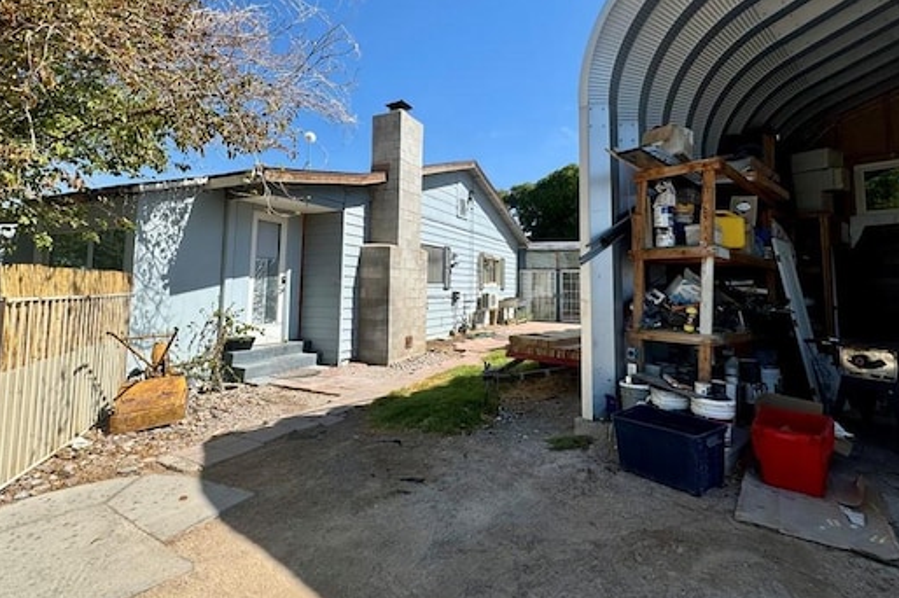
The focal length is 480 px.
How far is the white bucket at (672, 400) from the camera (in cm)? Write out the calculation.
Edges: (649, 396), (689, 404)
Real size ≈ 31.9 cm
Apparent size = √((689 − 649)² + (404 − 396)²) = 41 px
Depth = focal length × real size / apparent size = 480 × 31.9 / 41 = 373.5 cm
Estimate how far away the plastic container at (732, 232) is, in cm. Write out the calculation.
Edges: (730, 211), (730, 249)
Real size ≈ 33.1 cm
Apparent size = 249 − 211 = 38 px
Depth = focal length × real size / apparent size = 480 × 33.1 / 38 = 418.1 cm
